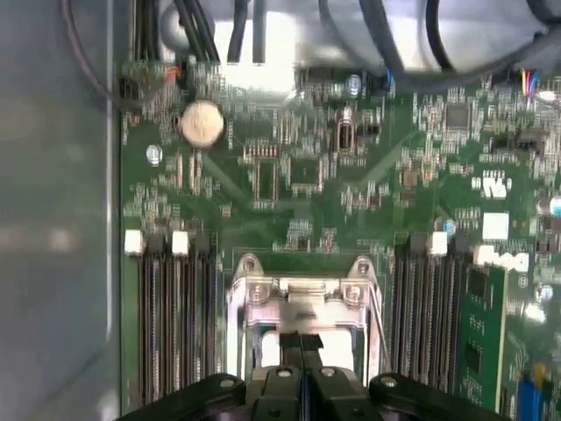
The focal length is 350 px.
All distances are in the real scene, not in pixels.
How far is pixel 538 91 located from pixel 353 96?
93mm

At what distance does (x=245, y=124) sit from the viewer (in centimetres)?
16.8

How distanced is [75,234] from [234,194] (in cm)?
7.0

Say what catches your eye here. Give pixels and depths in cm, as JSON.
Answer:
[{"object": "socket", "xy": [302, 290], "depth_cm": 16.8}, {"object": "green board", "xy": [289, 175], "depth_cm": 17.0}]

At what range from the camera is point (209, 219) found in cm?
17.1

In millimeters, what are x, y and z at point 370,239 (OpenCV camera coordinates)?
(45, 12, 173)

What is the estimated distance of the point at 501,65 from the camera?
6.35 inches

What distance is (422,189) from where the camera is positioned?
17.2 centimetres

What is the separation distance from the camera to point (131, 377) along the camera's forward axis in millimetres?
173

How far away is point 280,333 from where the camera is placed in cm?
16.0

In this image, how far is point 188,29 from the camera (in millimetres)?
174

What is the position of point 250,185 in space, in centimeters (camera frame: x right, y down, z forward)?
(-1.5, -1.4, 17.0)

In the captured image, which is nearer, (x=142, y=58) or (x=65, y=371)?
(x=65, y=371)

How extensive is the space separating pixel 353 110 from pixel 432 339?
4.78 inches

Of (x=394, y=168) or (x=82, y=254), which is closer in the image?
(x=82, y=254)

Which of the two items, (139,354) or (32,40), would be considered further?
(139,354)

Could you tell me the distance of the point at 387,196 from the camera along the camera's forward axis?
0.565 feet

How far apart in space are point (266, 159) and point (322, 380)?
102mm
